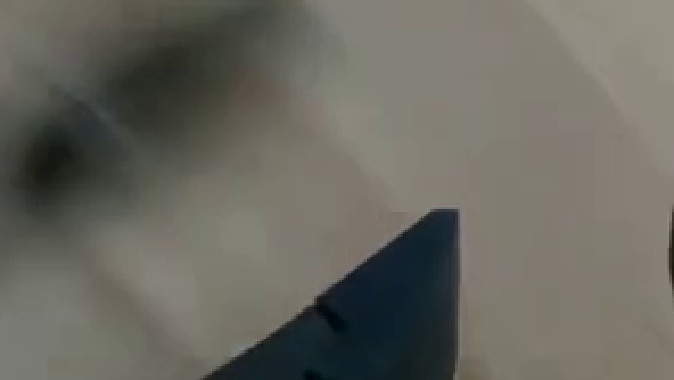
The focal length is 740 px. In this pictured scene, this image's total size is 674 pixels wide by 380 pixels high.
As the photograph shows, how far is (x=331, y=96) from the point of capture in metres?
0.145

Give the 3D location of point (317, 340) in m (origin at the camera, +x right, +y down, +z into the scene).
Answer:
(-0.001, 0.013, 0.069)

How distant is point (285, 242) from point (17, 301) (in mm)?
49

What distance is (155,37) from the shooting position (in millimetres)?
151

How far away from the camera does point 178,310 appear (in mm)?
147

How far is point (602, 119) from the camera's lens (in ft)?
0.449

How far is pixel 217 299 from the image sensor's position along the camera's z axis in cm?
14.6

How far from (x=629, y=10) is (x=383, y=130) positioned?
0.055 meters

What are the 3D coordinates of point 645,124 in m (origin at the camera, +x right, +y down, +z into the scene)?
(0.060, -0.012, 0.136)

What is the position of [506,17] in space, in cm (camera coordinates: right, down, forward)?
(3.3, -3.4, 14.1)

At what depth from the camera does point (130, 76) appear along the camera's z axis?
15.1 centimetres

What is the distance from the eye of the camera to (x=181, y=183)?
0.487 feet

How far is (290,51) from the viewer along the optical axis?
0.147 m

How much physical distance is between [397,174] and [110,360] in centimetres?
6.1

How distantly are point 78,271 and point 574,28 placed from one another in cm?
10.4

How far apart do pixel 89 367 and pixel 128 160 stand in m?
0.038

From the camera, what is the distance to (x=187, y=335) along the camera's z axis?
0.147 m

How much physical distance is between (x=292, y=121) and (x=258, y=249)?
2.5cm
